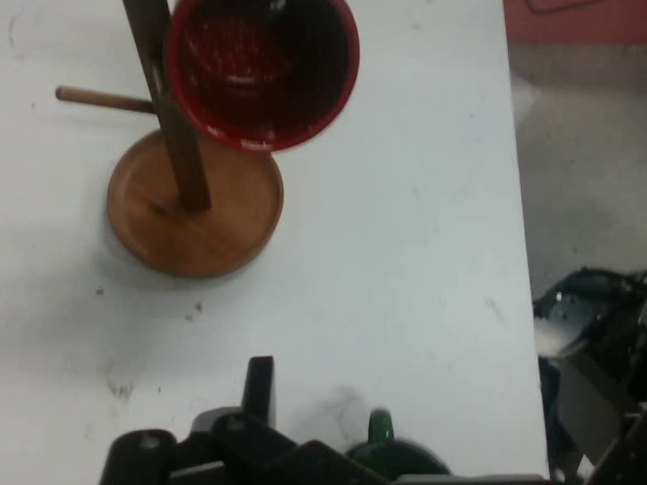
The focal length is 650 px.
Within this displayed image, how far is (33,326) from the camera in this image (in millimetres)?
520

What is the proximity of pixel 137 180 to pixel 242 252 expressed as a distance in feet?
0.369

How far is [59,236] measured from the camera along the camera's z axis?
55.3cm

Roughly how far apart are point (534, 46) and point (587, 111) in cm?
18.4

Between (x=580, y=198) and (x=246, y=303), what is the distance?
903 mm

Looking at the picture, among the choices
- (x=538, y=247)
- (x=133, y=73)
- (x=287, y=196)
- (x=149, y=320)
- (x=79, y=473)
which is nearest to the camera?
(x=79, y=473)

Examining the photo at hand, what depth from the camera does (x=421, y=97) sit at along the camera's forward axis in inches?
24.77

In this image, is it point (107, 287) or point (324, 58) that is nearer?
point (324, 58)

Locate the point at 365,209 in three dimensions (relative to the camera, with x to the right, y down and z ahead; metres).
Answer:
(0.037, -0.029, 0.576)

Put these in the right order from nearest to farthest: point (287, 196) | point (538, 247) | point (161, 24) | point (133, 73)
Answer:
point (161, 24) < point (287, 196) < point (133, 73) < point (538, 247)

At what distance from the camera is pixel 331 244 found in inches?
22.06

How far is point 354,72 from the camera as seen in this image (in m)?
0.347

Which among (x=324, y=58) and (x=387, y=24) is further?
(x=387, y=24)

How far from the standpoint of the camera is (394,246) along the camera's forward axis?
1.846ft

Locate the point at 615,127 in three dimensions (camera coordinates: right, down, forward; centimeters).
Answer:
(57.9, -22.9, 131.1)

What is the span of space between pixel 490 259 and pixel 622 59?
1.035 metres

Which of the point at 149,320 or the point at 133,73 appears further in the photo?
the point at 133,73

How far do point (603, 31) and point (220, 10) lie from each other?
120.9cm

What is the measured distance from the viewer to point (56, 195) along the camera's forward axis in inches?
22.41

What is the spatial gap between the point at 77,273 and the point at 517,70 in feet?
3.566

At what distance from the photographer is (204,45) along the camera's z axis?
40.7 centimetres

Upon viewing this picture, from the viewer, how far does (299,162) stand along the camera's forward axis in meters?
0.594

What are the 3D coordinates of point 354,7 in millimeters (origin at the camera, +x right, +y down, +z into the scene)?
(31, -242, 673)
